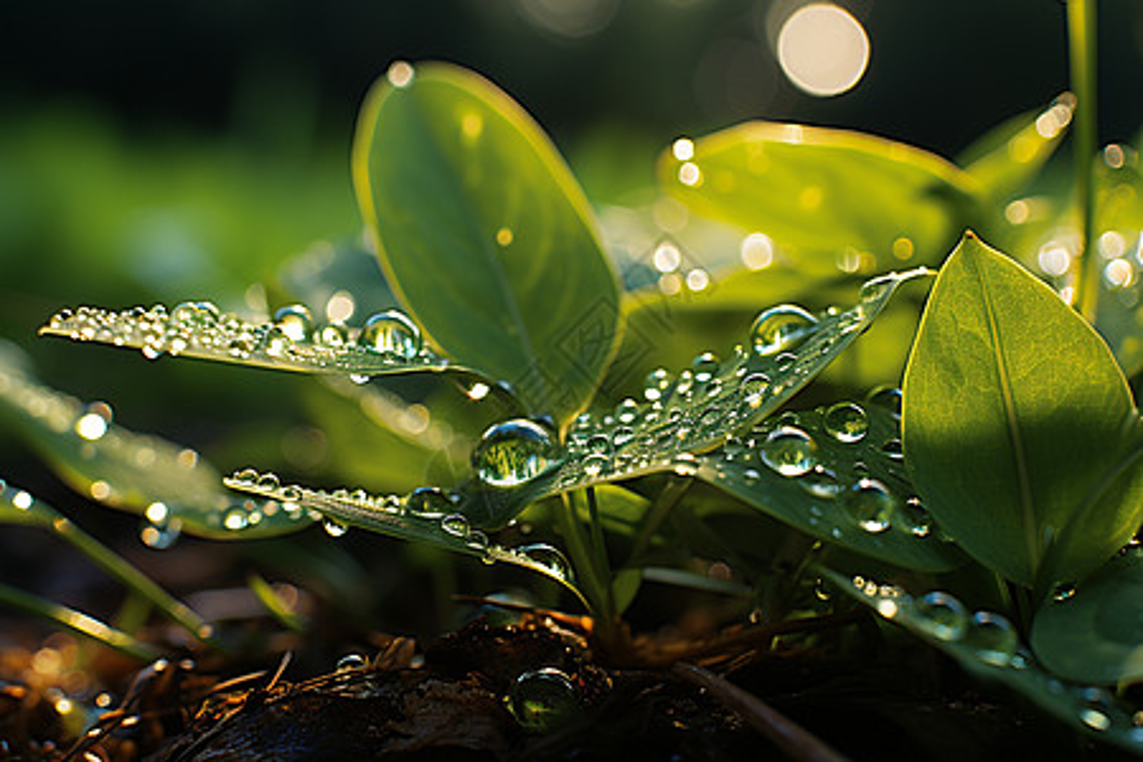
### How far back from the lens is the green leaf at (694, 402)?
A) 1.5 inches
B) 0.7 inches
C) 3.2 inches
C) 3.2 inches

### If I'm looking through this camera, how far away is the leaf blade at (486, 234)?
A) 8.2 inches
B) 3.8 inches
C) 37.9 inches
D) 17.6 inches
B) 3.8 inches

### Check if the spot at (755, 450) is closer to camera than the spot at (803, 189).
A) No
B) Yes
B) Yes

### Estimate the camera's range to the glistening water bead at (511, 453).
A) 1.5 inches
B) 3.3 inches
C) 0.3 inches
D) 0.7 inches
B) 3.3 inches

### What's the distance to the thin stalk at (585, 567) from the camera position?
A) 2.3 inches
B) 3.3 inches
C) 1.6 inches
B) 3.3 inches

### Work out how far the leaf blade at (486, 234) is from the green leaf at (694, 402).
A) 1.5 inches
B) 0.8 inches
B) 0.8 inches

### What's the distance to the spot at (981, 628) from the camera position?
A) 4.1 inches
B) 6.2 inches
C) 2.8 inches
C) 2.8 inches

